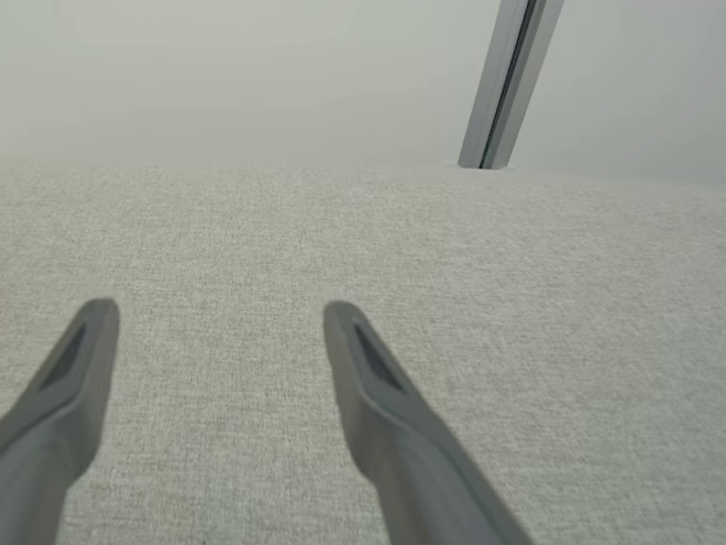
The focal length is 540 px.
Which is closer to where the photo was taken from, the point at <380, 469> or the point at <155, 319>?
Answer: The point at <380, 469>.
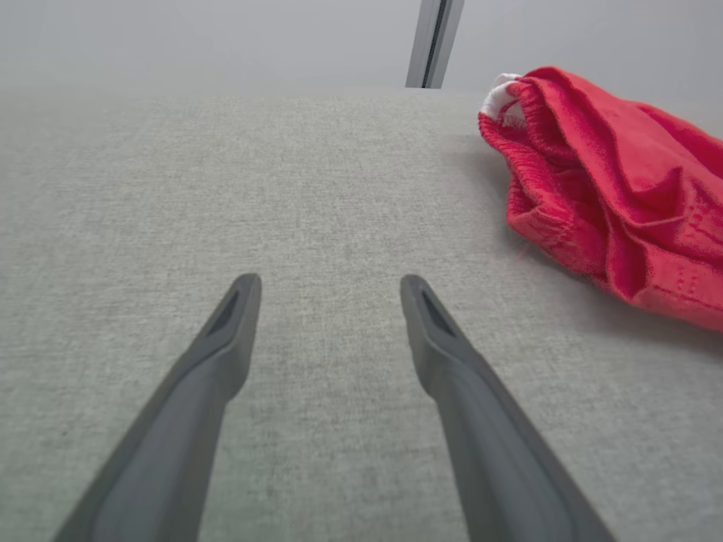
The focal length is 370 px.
Which is closer to where the photo was taken from, the point at <509, 114> or the point at <361, 259>?
Answer: The point at <361, 259>.
